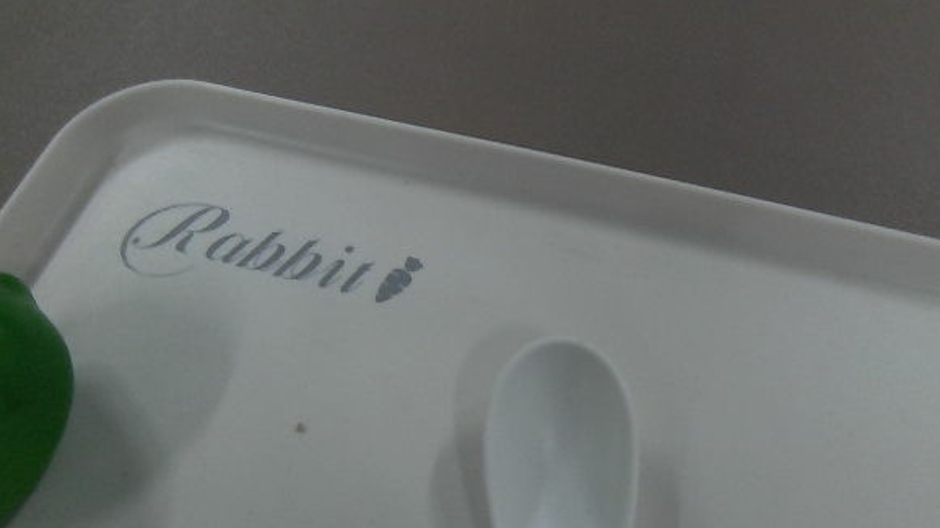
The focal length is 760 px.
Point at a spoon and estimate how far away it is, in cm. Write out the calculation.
Position in the image: (560, 432)
Edges: (493, 526), (631, 526)
Size in the image = 631 − 493 = 138 px
Real size ≈ 3.0 cm
Depth = focal length × real size ÷ size in the image = 760 × 3.0 ÷ 138 = 16.5 cm
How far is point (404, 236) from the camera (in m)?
0.22
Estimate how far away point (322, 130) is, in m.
0.23
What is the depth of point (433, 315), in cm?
20.9
